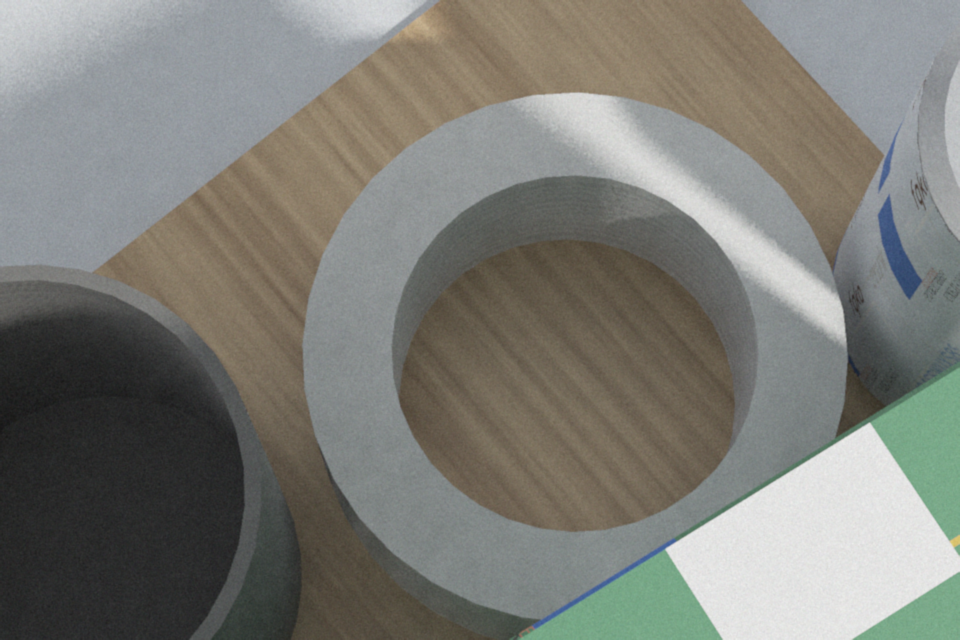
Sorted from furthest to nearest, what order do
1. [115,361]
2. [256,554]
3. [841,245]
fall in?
[841,245]
[115,361]
[256,554]

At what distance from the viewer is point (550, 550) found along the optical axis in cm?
49.1

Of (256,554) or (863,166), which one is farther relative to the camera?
(863,166)

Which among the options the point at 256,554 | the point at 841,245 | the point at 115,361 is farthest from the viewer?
the point at 841,245

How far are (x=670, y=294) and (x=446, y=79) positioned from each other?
73 mm

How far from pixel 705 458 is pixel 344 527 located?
0.082m

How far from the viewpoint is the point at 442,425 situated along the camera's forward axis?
1.795 feet

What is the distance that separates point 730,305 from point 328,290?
0.290 ft

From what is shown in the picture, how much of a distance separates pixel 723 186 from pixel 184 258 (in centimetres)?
12.8

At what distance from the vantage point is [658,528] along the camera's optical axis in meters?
0.493

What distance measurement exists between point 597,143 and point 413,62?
0.238 ft

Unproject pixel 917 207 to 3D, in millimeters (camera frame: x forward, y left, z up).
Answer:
(449, -81, 21)

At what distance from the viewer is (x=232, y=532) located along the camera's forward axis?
537 millimetres

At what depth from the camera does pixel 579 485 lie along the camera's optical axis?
1.783ft

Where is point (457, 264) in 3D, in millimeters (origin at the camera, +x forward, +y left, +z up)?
(544, 5, 12)

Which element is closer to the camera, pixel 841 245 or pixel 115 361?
pixel 115 361

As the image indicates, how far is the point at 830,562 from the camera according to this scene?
0.345m

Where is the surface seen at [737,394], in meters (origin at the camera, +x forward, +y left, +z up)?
(0.542, -0.058, -0.017)

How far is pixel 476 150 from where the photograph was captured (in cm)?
51.3

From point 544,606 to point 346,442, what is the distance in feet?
0.172

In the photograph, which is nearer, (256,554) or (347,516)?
(256,554)

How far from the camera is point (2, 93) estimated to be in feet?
1.869

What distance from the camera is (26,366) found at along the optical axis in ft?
1.668
